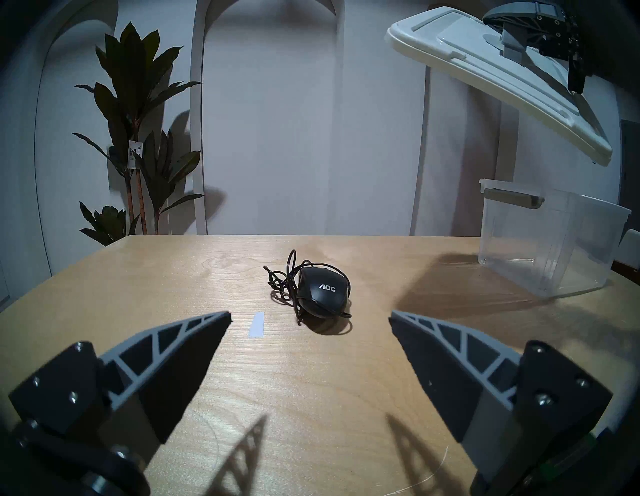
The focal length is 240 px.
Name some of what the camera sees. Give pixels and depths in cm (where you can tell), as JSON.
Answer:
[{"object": "clear storage container", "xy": [543, 243]}, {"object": "mouse", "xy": [321, 291], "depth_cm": 24.1}]

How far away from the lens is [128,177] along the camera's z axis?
1039mm

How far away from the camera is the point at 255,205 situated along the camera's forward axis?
5.011 ft

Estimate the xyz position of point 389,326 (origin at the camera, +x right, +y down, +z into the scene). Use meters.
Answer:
(0.079, 0.085, 0.253)

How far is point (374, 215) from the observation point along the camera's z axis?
1.465m

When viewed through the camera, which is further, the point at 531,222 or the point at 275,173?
the point at 275,173

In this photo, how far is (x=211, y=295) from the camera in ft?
0.999

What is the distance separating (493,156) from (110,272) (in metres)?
2.251

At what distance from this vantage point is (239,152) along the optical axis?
1.426 metres

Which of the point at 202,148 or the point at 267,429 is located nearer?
the point at 267,429

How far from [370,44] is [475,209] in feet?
4.508

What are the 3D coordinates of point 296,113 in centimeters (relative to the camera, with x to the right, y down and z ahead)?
(-11.4, -79.5, 140.0)

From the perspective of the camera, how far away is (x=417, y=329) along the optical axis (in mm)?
92

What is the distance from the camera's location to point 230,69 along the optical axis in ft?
4.214

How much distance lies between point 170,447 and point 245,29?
1.806 meters

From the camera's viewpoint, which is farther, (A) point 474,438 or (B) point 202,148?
(B) point 202,148

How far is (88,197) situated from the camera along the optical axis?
1338mm

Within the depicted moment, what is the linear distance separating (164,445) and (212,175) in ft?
5.029
